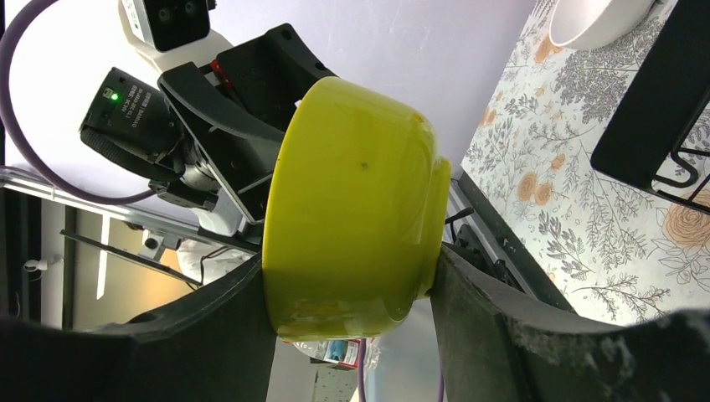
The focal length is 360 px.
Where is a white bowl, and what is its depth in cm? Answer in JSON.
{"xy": [602, 23], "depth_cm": 33.1}
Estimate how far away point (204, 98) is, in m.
0.196
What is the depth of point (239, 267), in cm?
11.2
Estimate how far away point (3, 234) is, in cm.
202.2
